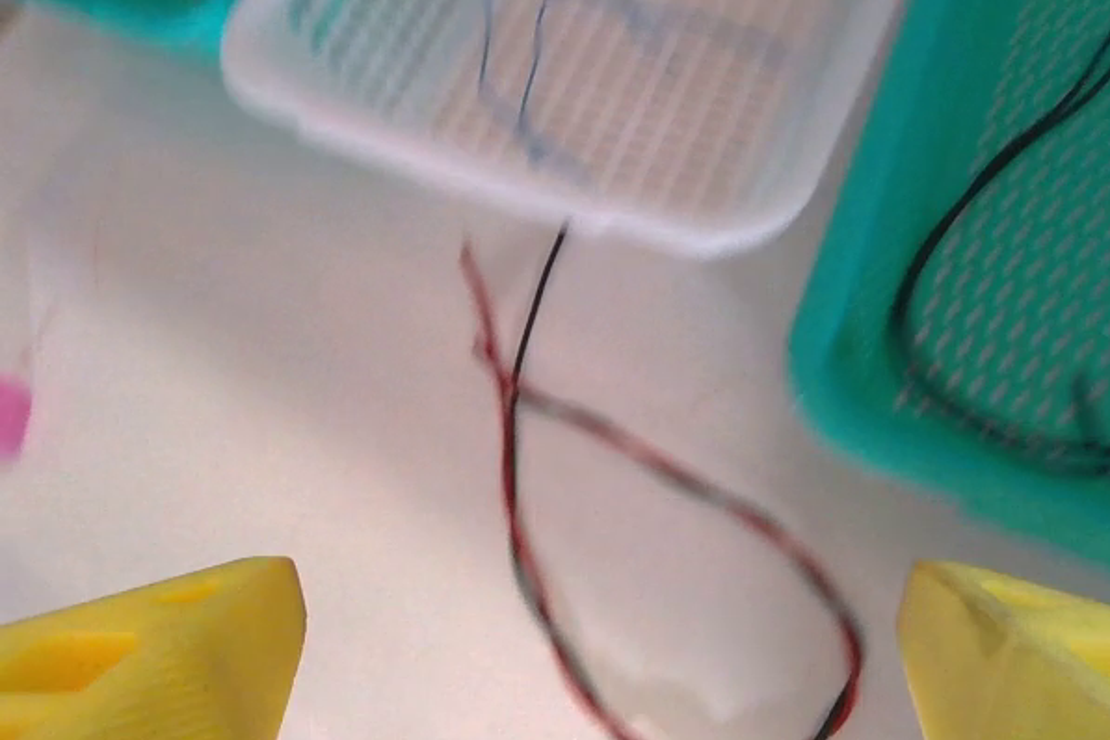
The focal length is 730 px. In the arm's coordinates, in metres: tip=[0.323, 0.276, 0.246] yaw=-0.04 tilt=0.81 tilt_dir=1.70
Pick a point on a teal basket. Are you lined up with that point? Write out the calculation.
Teal basket: at (1055, 287)
Going straight down, the gripper lands at: (692, 591)
Offset right in the image ≈ 0.163 m
Offset up in the image ≈ 0.126 m
Image right, in the arm's axes = (cos(yaw), sin(yaw)) = (cos(-0.04), sin(-0.04)) = (0.999, -0.040)
Image up, in the arm's axes = (-sin(yaw), cos(yaw)) = (0.040, 0.999)
Move = offset right × image right + offset up × image up = 0.163 × (0.999, -0.040) + 0.126 × (0.040, 0.999) = (0.168, 0.119) m
Goal = tip + move = (0.323, 0.276) + (0.168, 0.119) = (0.491, 0.395) m
Distance to move = √(0.168² + 0.119²) = 0.206 m
Lined up (within 0.02 m)? 0.206 ≥ 0.02, so no
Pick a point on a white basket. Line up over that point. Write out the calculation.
White basket: at (703, 26)
Going straight down, the gripper lands at: (692, 591)
Offset right in the image ≈ 0.017 m
Offset up in the image ≈ 0.285 m
Image right, in the arm's axes = (cos(yaw), sin(yaw)) = (cos(-0.04), sin(-0.04)) = (0.999, -0.040)
Image up, in the arm's axes = (-sin(yaw), cos(yaw)) = (0.040, 0.999)
Move = offset right × image right + offset up × image up = 0.017 × (0.999, -0.040) + 0.285 × (0.040, 0.999) = (0.028, 0.284) m
Goal = tip + move = (0.323, 0.276) + (0.028, 0.284) = (0.351, 0.560) m
Distance to move = √(0.028² + 0.284²) = 0.285 m
Lined up before moving (within 0.02 m)? 0.285 ≥ 0.02, so no
